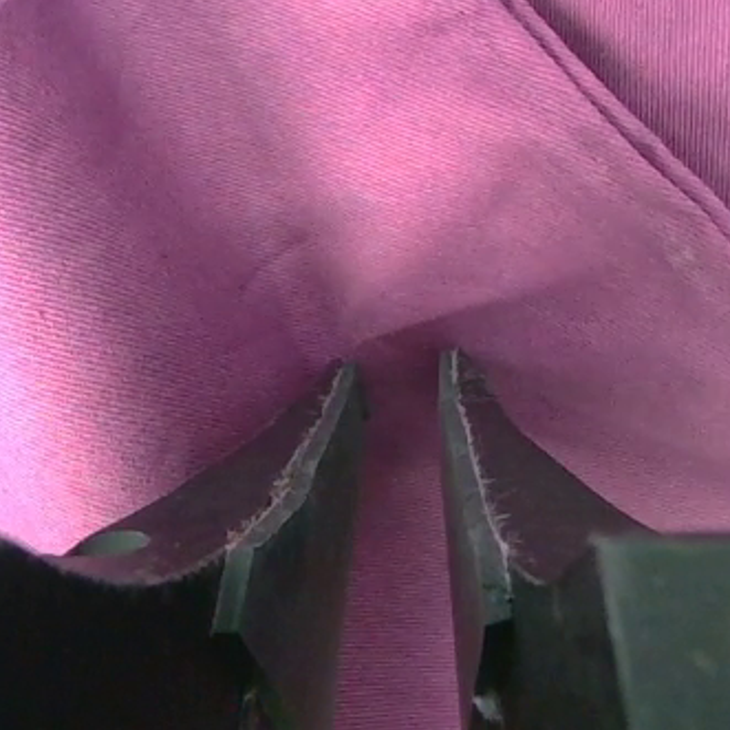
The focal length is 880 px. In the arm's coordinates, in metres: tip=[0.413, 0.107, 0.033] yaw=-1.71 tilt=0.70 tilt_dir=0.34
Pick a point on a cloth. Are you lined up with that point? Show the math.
Cloth: pixel (667, 71)
Going straight down, the gripper lands at: (401, 373)
Gap right in the image ≈ 0.041 m
Gap up in the image ≈ 0.050 m
Image right, in the arm's axes = (cos(yaw), sin(yaw)) = (cos(-1.71), sin(-1.71)) = (-0.139, -0.990)
Image up, in the arm's axes = (-sin(yaw), cos(yaw)) = (0.990, -0.139)
Move = gap right · image right + gap up · image up = 0.041 · (-0.139, -0.990) + 0.050 · (0.990, -0.139) = (0.044, -0.048) m
Target = tip + move = (0.413, 0.107) + (0.044, -0.048) = (0.457, 0.059) m
Distance to move = √(0.044² + (-0.048)²) = 0.065 m
Lined up (within 0.02 m)? 0.065 ≥ 0.02, so no
